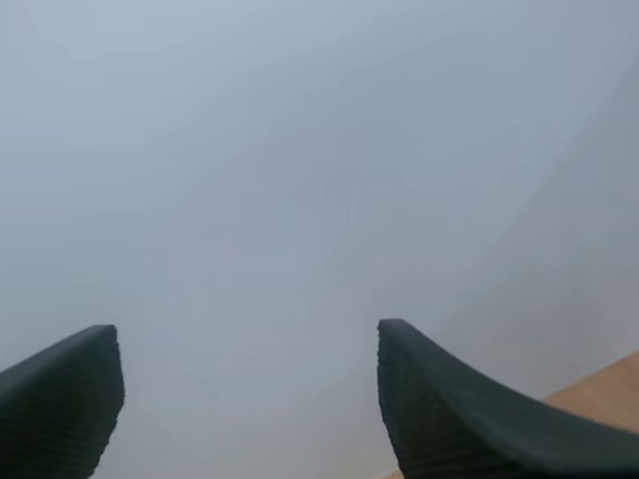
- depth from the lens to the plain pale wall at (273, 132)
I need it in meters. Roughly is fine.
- Maybe 0.36 m.
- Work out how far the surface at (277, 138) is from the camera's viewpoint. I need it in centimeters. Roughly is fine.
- 37 cm or so.
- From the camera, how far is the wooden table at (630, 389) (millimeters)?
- I'd say 611 mm.
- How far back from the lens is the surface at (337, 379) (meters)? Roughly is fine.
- About 0.52 m from the camera.
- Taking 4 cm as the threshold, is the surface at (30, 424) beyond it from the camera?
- yep
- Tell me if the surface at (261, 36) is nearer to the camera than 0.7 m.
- yep
